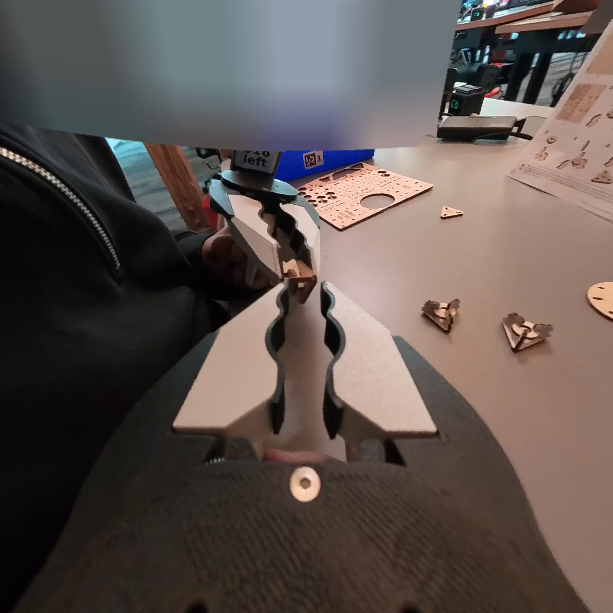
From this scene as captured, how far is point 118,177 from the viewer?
257mm

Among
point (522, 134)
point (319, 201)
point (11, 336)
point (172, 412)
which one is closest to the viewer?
point (172, 412)

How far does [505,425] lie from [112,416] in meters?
0.247

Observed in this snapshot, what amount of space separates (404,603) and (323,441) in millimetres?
155

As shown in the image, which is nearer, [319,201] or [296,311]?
[296,311]

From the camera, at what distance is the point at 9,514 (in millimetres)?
105

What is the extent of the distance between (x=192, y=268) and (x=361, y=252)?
0.202 m

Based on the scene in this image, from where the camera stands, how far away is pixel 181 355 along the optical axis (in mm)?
210

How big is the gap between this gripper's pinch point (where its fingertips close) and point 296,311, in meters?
0.125

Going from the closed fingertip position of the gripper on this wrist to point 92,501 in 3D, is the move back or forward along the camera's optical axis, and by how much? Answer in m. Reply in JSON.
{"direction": "back", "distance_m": 0.102}

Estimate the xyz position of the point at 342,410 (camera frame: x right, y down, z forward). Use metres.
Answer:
(0.010, 0.028, 0.070)

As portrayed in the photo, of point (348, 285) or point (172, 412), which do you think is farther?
point (348, 285)

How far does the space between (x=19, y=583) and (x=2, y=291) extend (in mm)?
128

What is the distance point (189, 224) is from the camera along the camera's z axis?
6.402 ft

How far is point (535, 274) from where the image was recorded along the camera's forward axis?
25.6 centimetres

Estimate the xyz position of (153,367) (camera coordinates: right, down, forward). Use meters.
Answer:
(-0.108, 0.043, 0.181)

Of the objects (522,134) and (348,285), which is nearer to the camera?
(348,285)

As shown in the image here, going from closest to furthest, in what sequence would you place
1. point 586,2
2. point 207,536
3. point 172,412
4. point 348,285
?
point 207,536 < point 172,412 < point 348,285 < point 586,2

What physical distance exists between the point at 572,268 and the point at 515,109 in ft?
1.997

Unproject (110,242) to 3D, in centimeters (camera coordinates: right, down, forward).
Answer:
(-14.3, -4.7, 18.8)

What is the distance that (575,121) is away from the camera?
32.6cm

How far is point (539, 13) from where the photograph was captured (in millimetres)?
1674

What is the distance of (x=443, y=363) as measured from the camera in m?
0.208

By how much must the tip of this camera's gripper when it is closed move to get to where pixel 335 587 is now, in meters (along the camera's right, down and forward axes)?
(0.004, 0.056, -0.114)

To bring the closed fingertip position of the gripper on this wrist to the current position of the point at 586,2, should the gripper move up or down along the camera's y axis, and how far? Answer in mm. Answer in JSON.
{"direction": "up", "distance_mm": 1586}

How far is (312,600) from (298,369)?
0.189 m

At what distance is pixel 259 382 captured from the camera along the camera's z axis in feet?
0.247
